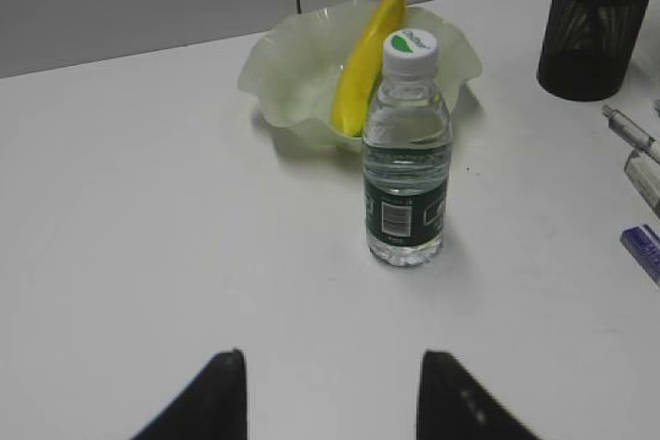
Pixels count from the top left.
The width of the bottle is 5.6 centimetres.
Of the banana and the bottle, the one with the larger depth is the banana.
The nearer to the camera, of the pen holder and the eraser, is the eraser.
